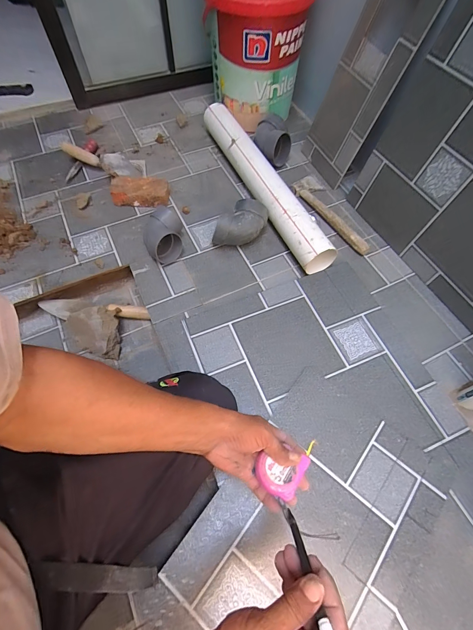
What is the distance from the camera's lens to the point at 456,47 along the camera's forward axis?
607 mm

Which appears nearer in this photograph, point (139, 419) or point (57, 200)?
point (139, 419)

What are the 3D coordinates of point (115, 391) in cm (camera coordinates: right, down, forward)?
(-13.2, 8.4, 33.3)

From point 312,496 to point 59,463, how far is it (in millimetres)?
415

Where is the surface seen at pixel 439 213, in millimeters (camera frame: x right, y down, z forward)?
(473, -237, 710)

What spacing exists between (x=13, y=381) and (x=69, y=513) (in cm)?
17.9

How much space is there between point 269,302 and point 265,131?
569 mm

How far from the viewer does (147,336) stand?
0.784 m

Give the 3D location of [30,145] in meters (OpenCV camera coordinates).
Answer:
(-0.692, -0.569, 1.027)

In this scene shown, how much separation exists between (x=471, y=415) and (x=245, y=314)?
20.26 inches

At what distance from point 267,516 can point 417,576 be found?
0.845 ft

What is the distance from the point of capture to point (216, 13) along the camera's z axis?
0.862 m

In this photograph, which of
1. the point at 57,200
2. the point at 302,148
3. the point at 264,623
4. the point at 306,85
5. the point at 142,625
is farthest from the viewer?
the point at 306,85

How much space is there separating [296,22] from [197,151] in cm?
44.4

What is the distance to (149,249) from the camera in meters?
0.780

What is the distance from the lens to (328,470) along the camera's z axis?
1.831 feet

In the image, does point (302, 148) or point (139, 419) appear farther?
point (302, 148)

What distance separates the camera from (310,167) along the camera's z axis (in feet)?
3.323

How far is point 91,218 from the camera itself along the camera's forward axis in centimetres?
85.7

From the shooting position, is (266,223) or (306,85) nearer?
(266,223)

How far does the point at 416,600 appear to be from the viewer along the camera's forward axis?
1.596ft

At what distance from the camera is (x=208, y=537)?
1.676ft

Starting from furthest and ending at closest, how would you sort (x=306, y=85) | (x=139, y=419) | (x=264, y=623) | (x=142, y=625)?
1. (x=306, y=85)
2. (x=142, y=625)
3. (x=139, y=419)
4. (x=264, y=623)
